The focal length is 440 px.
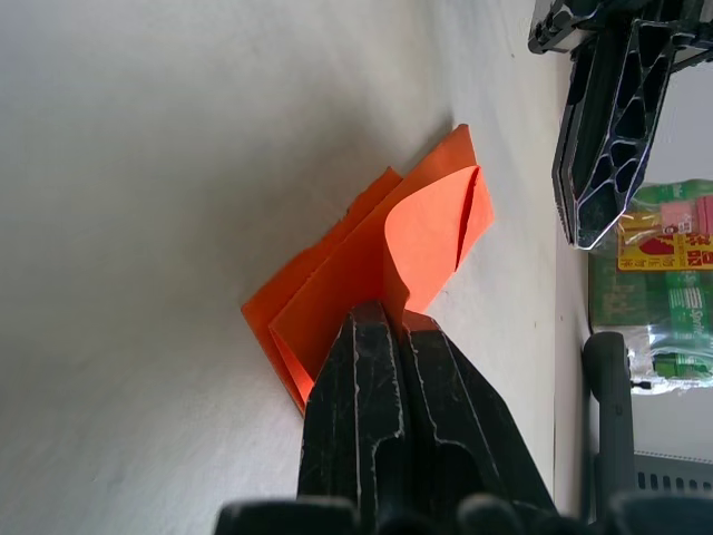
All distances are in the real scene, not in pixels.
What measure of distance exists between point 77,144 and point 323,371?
0.05m

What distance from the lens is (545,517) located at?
0.170ft

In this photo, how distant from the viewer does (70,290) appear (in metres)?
0.07

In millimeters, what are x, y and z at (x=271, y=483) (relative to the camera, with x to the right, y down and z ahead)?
(-19, 47, 93)

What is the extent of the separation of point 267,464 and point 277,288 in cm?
3.8

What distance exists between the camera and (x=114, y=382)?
7.1cm

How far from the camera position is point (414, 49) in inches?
6.56

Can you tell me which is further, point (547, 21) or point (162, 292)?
point (547, 21)

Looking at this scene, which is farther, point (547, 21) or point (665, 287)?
point (665, 287)

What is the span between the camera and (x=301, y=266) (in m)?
0.10

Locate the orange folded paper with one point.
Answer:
(378, 261)

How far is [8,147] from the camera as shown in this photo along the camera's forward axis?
0.06m

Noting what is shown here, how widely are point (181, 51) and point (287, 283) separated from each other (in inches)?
2.03

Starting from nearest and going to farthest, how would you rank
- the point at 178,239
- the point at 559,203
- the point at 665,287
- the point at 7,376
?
the point at 7,376 < the point at 178,239 < the point at 559,203 < the point at 665,287

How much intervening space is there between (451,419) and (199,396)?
48 millimetres

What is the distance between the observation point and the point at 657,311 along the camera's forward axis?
1.369ft

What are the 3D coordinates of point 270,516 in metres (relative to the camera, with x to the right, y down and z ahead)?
(-0.009, 0.027, 0.046)

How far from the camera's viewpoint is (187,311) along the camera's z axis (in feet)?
0.27
